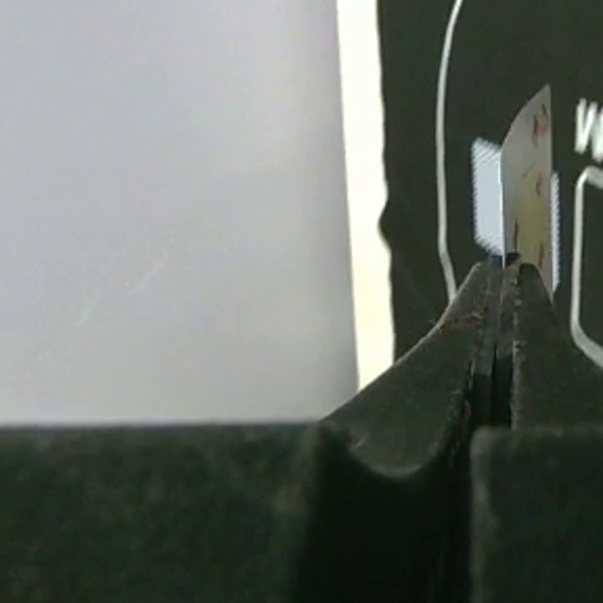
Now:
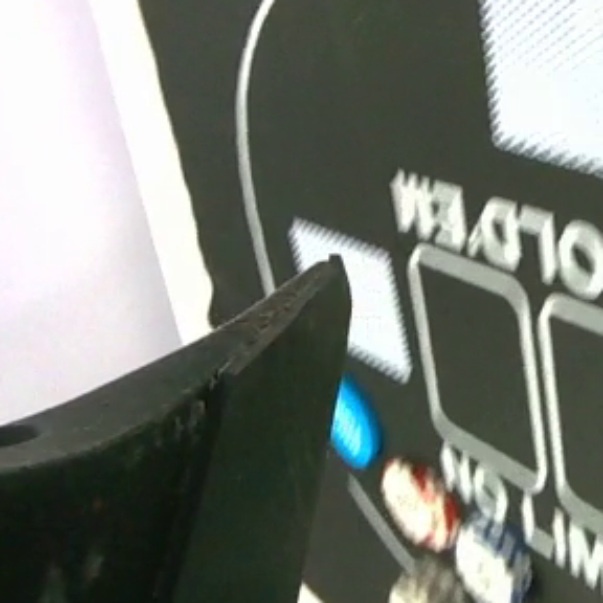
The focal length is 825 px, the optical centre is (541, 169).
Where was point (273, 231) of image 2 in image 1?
[454, 148]
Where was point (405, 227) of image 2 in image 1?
[580, 148]
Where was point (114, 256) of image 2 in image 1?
[306, 157]
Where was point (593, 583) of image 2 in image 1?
out of view
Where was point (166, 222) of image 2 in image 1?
[358, 132]
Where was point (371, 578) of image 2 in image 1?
hidden
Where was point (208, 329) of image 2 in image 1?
[376, 233]
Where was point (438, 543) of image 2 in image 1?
hidden
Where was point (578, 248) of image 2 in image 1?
out of view
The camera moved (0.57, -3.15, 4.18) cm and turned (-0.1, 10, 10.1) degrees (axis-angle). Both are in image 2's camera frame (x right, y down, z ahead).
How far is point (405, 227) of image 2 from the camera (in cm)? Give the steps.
In image 1: (580, 148)
Lens distortion: small
With the camera's turn undone = (580, 148) rotated by (0.1, -10, -10.1) degrees = (432, 153)
Disparity in y = 153 − 227 = -74 px
Pixels from centre = 153 − 169 = -16 px
Depth = (focal length × move down − pixels from centre × move ahead) / disparity = (825 × (-3.15) − (-16) × 4.18) / (-74) = (-2598.75 − (-66.88)) / (-74) = -2531.87 / (-74) = 34.2 cm
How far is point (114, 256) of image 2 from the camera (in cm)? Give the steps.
In image 1: (306, 157)
Lens distortion: small
With the camera's turn undone = (306, 157) rotated by (0.1, -10, -10.1) degrees = (143, 212)
Disparity in y = 212 − 256 = -44 px
Pixels from centre = 212 − 169 = 43 px
Depth = (focal length × move down − pixels from centre × move ahead) / disparity = (825 × (-3.15) − 43 × 4.18) / (-44) = (-2598.75 − 179.74) / (-44) = -2778.49 / (-44) = 63.1 cm
